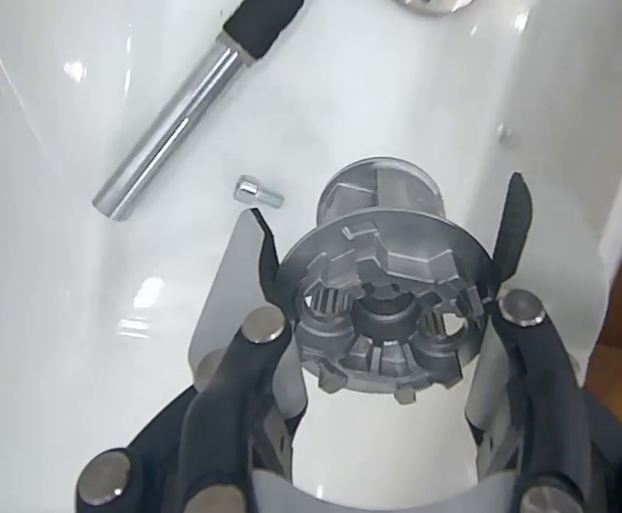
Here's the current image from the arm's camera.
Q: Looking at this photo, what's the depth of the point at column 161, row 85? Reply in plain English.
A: Its depth is about 20.8 cm.
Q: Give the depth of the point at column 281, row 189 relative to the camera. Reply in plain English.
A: Maybe 22.6 cm.
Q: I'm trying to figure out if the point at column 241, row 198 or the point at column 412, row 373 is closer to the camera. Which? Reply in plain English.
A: The point at column 412, row 373 is closer to the camera.
